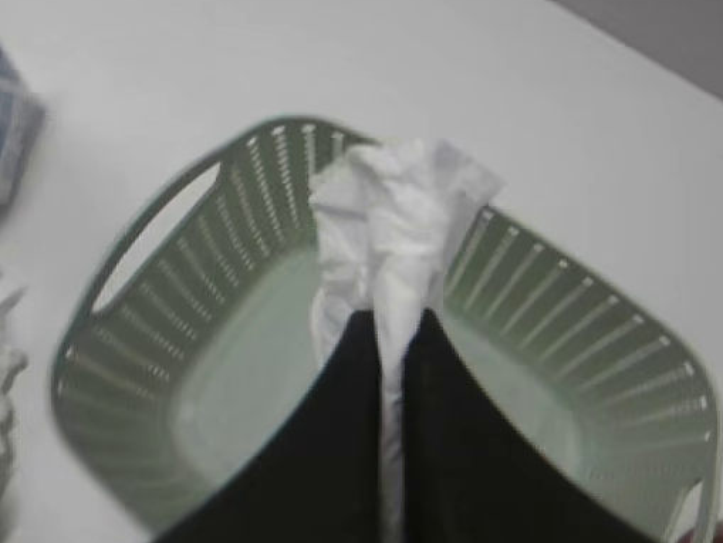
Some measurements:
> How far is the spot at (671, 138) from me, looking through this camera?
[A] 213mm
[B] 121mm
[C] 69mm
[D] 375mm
D
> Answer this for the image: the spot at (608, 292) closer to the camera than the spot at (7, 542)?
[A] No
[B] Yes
B
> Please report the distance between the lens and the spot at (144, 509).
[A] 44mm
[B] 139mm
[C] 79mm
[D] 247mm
D
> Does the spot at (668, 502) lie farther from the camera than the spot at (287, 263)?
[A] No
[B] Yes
A
